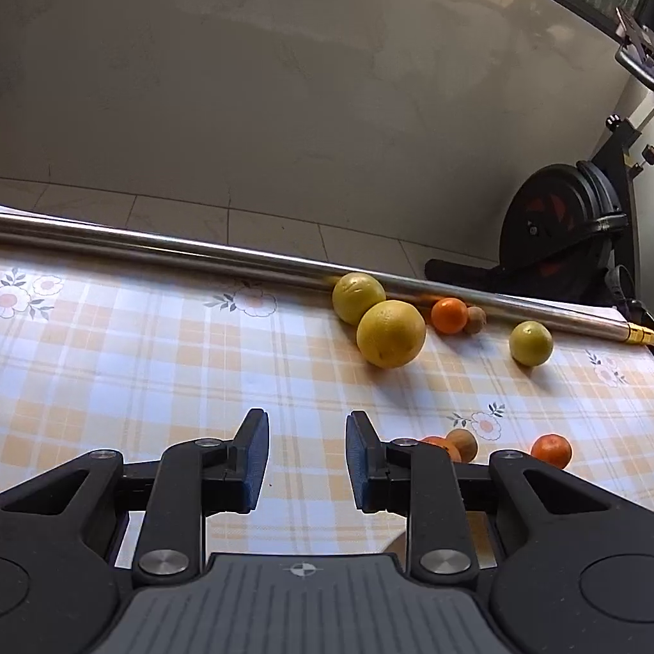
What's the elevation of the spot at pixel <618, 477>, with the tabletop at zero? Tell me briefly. Its height is 0 millimeters.
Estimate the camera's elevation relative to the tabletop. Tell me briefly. The camera is at 269 millimeters.
